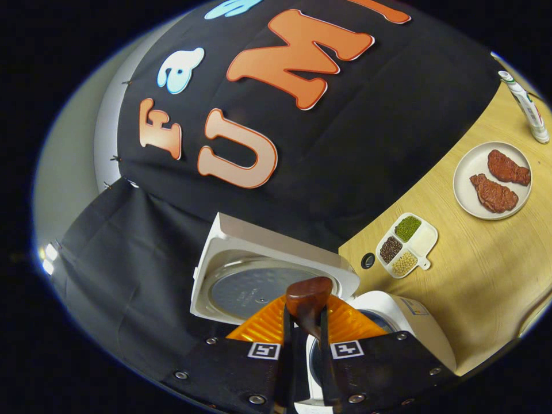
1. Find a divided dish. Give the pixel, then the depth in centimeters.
(x=407, y=246), 36.0 centimeters
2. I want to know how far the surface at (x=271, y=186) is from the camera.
74.0 centimeters
